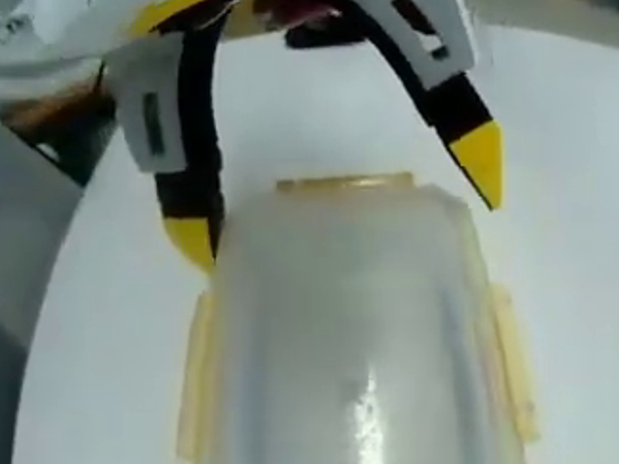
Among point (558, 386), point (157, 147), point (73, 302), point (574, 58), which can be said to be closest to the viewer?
point (157, 147)

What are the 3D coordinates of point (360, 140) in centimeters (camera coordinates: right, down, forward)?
(3.9, -7.6, 32.4)

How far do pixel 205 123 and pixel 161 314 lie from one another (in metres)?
0.141

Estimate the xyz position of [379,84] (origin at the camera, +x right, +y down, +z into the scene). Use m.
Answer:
(0.063, -0.150, 0.385)

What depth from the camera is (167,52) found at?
0.123 m

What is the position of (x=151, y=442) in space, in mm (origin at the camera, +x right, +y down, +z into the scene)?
(-91, 108, 190)

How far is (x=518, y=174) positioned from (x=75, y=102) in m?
0.709

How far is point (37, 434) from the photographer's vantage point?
20.1 centimetres

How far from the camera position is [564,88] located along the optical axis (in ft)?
1.229

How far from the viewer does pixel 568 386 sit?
0.174m

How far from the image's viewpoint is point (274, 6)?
0.498 ft

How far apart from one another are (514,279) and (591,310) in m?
0.054

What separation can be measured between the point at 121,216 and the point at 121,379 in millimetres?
143

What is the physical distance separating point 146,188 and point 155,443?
21.3 cm

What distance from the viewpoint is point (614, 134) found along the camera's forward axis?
31.8 centimetres

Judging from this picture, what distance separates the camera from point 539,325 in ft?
0.656

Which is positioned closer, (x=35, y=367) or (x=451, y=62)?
(x=451, y=62)

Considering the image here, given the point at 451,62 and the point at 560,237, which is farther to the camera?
the point at 560,237

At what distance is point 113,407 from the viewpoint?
0.206m

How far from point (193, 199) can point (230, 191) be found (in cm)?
14.4

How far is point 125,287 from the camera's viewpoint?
262mm

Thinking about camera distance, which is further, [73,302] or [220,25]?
[73,302]

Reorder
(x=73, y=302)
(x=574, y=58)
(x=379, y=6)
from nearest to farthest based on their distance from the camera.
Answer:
(x=379, y=6)
(x=73, y=302)
(x=574, y=58)
